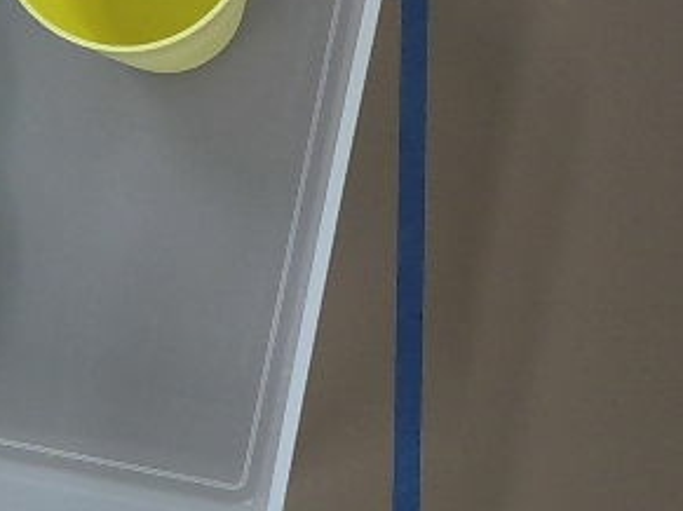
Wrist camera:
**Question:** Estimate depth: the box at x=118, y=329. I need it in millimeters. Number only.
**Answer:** 401

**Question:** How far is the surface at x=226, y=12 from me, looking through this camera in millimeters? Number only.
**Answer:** 340

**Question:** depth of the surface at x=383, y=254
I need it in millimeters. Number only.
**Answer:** 403

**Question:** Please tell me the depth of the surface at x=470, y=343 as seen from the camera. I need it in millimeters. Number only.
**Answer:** 402

